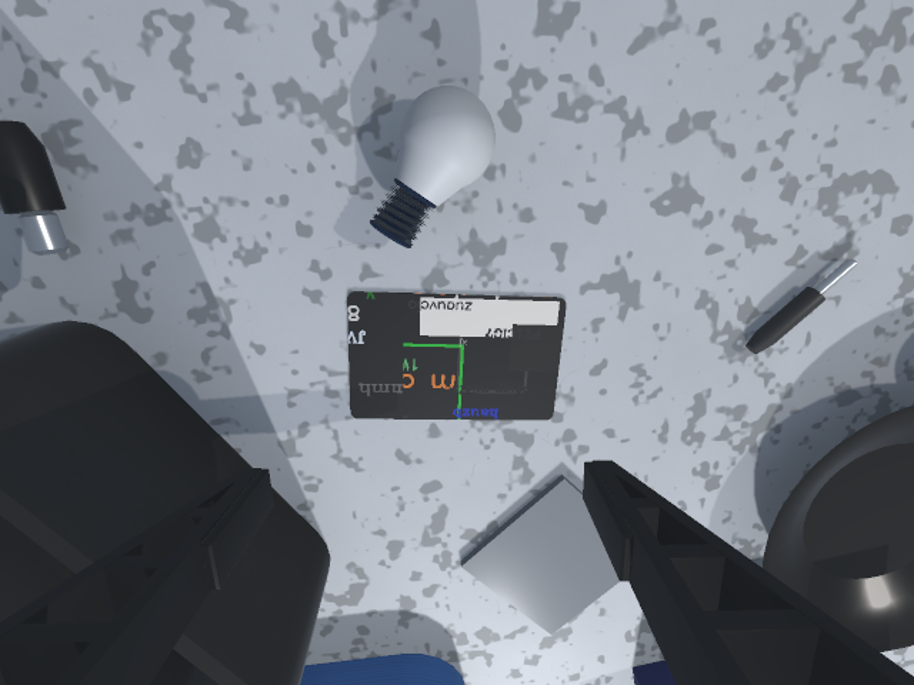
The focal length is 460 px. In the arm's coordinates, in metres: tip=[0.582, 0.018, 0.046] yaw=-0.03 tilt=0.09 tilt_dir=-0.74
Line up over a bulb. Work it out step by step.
Bulb: at (436, 157)
Spot straight below the gripper: (426, 378)
Error right in the picture ≈ 0.008 m
Error up in the picture ≈ 0.082 m
Picture right, in the arm's axes = (cos(yaw), sin(yaw)) = (cos(-0.03), sin(-0.03)) = (1.000, -0.030)
Picture up, in the arm's axes = (-sin(yaw), cos(yaw)) = (0.030, 1.000)
Move = error right × picture right + error up × picture up = 0.008 × (1.000, -0.030) + 0.082 × (0.030, 1.000) = (0.010, 0.082) m
Goal = tip + move = (0.582, 0.018) + (0.010, 0.082) = (0.592, 0.100) m
Distance to move = √(0.010² + 0.082²) = 0.083 m
Lined up already (within 0.02 m)? 0.083 ≥ 0.02, so no
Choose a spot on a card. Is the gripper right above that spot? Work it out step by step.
Card: at (453, 356)
Spot straight below the gripper: (426, 378)
Error right in the picture ≈ 0.012 m
Error up in the picture ≈ 0.009 m
Picture right, in the arm's axes = (cos(yaw), sin(yaw)) = (cos(-0.03), sin(-0.03)) = (1.000, -0.030)
Picture up, in the arm's axes = (-sin(yaw), cos(yaw)) = (0.030, 1.000)
Move = error right × picture right + error up × picture up = 0.012 × (1.000, -0.030) + 0.009 × (0.030, 1.000) = (0.012, 0.009) m
Goal = tip + move = (0.582, 0.018) + (0.012, 0.009) = (0.594, 0.027) m
Distance to move = √(0.012² + 0.009²) = 0.015 m
Lined up (within 0.02 m)? 0.015 < 0.02, so yes
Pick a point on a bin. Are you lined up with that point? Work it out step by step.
Bin: at (124, 474)
Spot straight below the gripper: (426, 378)
Error right in the picture ≈ -0.095 m
Error up in the picture ≈ -0.009 m
Picture right, in the arm's axes = (cos(yaw), sin(yaw)) = (cos(-0.03), sin(-0.03)) = (1.000, -0.030)
Picture up, in the arm's axes = (-sin(yaw), cos(yaw)) = (0.030, 1.000)
Move = error right × picture right + error up × picture up = -0.095 × (1.000, -0.030) + (-0.009) × (0.030, 1.000) = (-0.095, -0.006) m
Goal = tip + move = (0.582, 0.018) + (-0.095, -0.006) = (0.487, 0.012) m
Distance to move = √((-0.095)² + (-0.006)²) = 0.095 m
Lined up (within 0.02 m)? 0.095 ≥ 0.02, so no
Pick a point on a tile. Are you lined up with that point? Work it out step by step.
Tile: at (546, 558)
Spot straight below the gripper: (426, 378)
Error right in the picture ≈ 0.052 m
Error up in the picture ≈ -0.093 m
Picture right, in the arm's axes = (cos(yaw), sin(yaw)) = (cos(-0.03), sin(-0.03)) = (1.000, -0.030)
Picture up, in the arm's axes = (-sin(yaw), cos(yaw)) = (0.030, 1.000)
Move = error right × picture right + error up × picture up = 0.052 × (1.000, -0.030) + (-0.093) × (0.030, 1.000) = (0.049, -0.095) m
Goal = tip + move = (0.582, 0.018) + (0.049, -0.095) = (0.631, -0.077) m
Distance to move = √(0.049² + (-0.095)²) = 0.107 m
Lined up (within 0.02 m)? 0.107 ≥ 0.02, so no
